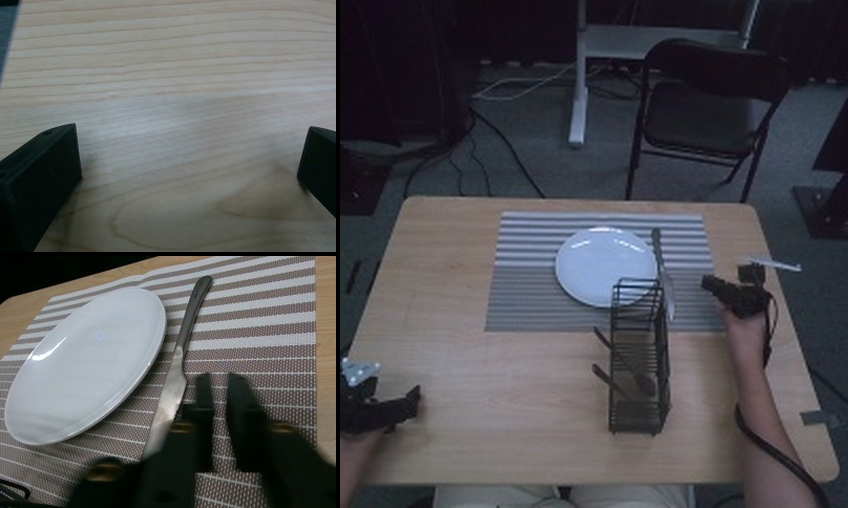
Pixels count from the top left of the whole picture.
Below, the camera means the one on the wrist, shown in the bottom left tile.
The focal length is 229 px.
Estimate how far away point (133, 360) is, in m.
0.22
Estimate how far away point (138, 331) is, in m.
0.25
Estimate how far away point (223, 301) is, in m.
0.23
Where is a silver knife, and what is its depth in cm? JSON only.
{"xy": [175, 371], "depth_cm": 19.4}
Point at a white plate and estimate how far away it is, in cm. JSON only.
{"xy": [86, 361], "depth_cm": 25.4}
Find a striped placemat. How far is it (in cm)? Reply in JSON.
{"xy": [268, 324], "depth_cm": 18.8}
